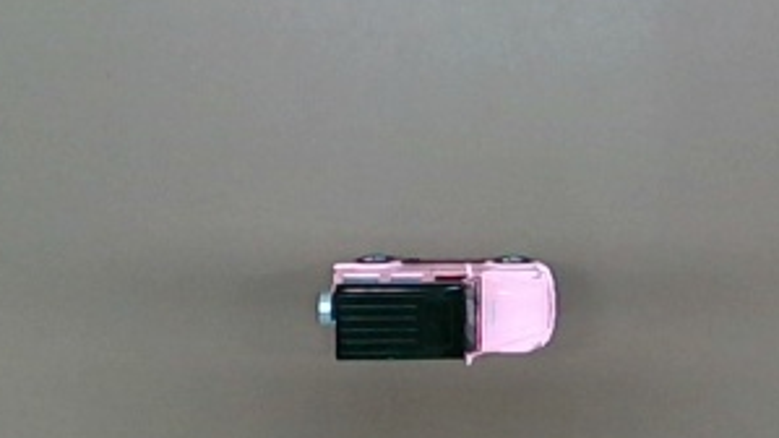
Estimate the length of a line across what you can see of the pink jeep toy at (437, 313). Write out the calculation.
True size ≈ 5.2 cm
Opposite edges: (437, 262), (437, 358)
Size in pixels = 358 - 262 = 96 px
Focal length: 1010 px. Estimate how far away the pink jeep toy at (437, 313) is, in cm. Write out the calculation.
Depth = focal length · true size / size in pixels = 1010 · 5.2 / 96 = 54.7 cm
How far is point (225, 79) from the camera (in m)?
0.582
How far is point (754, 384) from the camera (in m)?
0.600
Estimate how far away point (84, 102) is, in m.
0.580
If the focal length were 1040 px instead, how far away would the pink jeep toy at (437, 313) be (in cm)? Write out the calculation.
Depth = focal length · true size / size in pixels = 1040 · 5.2 / 96 = 56.3 cm
